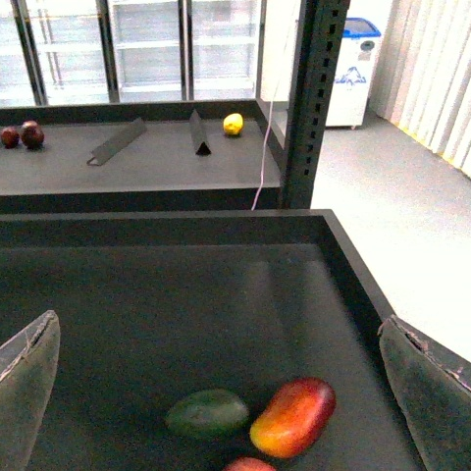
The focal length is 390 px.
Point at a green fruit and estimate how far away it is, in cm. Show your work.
Position in the image: (210, 414)
Edge pixels: (167, 425), (246, 405)
Apparent size = √((246 - 167)² + (425 - 405)²) = 81 px
True size ≈ 9.8 cm
Distance = focal length · true size / apparent size = 390 · 9.8 / 81 = 47.2 cm
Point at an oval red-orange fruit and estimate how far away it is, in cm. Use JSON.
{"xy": [295, 417], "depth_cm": 44.9}
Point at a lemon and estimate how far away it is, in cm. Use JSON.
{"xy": [234, 122], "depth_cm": 137.1}
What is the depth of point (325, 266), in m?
0.768
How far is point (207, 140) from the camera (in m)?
1.339
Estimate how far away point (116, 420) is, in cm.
50.1
